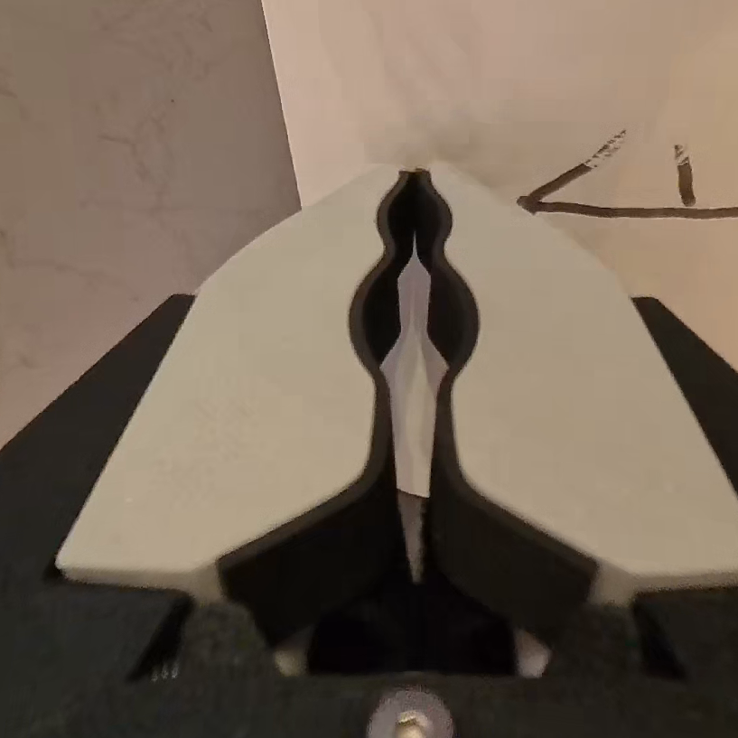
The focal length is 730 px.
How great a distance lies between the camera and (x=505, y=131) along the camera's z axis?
13.9cm

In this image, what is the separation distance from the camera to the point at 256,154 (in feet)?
0.462

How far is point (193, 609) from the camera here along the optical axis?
6.7cm

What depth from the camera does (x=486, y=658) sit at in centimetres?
17.3

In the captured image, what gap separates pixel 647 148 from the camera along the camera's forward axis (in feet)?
0.459

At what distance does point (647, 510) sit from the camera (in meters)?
0.070

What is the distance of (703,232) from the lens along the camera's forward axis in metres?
0.145

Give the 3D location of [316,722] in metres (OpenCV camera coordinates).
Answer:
(-0.003, 0.023, 0.055)

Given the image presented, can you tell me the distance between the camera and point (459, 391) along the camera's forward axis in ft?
0.267

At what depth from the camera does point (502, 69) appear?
13.5cm

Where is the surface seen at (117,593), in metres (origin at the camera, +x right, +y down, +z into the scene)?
(-0.021, 0.018, 0.068)

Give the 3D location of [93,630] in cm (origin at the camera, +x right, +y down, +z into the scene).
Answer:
(-2.2, 2.0, 6.5)
